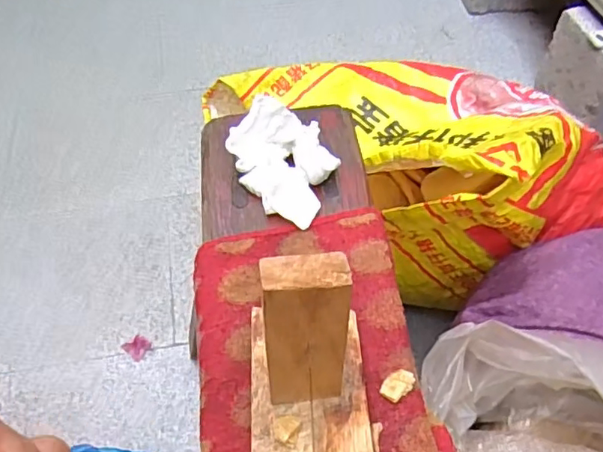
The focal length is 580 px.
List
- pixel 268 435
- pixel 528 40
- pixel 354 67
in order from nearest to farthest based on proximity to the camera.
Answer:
1. pixel 268 435
2. pixel 354 67
3. pixel 528 40

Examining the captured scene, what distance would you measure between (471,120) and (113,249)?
637mm

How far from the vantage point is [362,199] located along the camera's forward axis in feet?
1.585

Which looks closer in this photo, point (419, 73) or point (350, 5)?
point (419, 73)

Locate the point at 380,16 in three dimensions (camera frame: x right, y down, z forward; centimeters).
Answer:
(19.3, -51.4, 142.3)

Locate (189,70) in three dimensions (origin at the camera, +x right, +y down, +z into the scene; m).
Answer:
(-0.256, -0.354, 1.312)

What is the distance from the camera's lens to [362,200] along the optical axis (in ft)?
1.582

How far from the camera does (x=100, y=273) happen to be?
37.94 inches

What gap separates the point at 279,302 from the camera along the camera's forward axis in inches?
10.82

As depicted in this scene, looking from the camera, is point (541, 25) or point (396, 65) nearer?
point (396, 65)

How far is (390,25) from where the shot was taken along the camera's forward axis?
138.9cm

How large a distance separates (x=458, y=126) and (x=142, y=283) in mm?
564

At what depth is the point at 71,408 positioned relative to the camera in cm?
81.3

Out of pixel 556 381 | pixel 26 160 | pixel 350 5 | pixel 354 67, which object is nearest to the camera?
pixel 556 381

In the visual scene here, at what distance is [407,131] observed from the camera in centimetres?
72.4

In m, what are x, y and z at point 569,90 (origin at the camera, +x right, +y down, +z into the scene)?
(0.512, -0.258, 1.113)

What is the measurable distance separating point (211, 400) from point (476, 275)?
443 mm

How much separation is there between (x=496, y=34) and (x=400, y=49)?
0.229 meters

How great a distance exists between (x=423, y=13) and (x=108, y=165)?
833mm

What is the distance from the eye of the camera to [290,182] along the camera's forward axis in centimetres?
47.2

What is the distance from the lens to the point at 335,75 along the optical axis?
754 millimetres

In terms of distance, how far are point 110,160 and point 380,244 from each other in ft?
2.693

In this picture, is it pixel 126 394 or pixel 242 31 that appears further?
pixel 242 31
